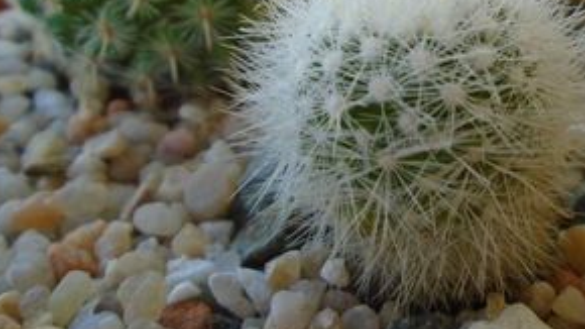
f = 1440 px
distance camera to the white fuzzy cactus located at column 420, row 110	7 in
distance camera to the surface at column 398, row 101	7 in
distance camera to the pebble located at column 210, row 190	9 in
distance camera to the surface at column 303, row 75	7 in
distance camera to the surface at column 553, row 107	7 in
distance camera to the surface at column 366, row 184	7 in
